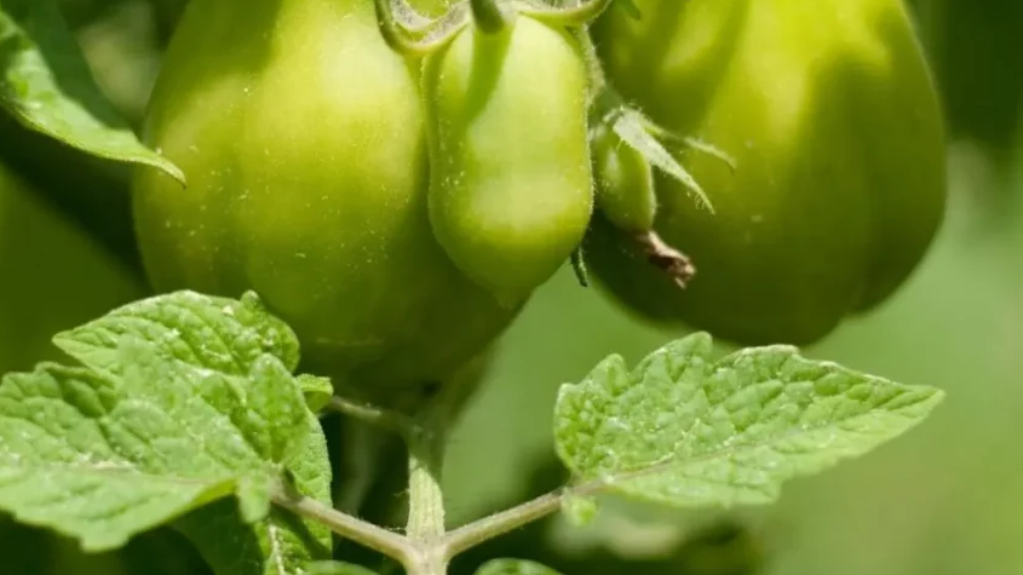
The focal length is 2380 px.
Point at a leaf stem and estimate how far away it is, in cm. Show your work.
Pixel: (349, 527)
Edge pixels: (275, 493), (414, 556)
Apparent span = sqrt((414 - 275)^2 + (556 - 493)^2) = 153 px
Real span ≈ 1.7 cm
Depth = focal length * real span / apparent span = 2380 * 1.7 / 153 = 26.4 cm
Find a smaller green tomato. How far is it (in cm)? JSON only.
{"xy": [777, 114], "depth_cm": 32.0}
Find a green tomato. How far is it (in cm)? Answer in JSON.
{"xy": [316, 107], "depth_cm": 29.1}
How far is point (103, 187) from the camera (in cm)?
39.7
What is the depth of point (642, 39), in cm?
32.0
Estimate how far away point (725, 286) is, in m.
0.33
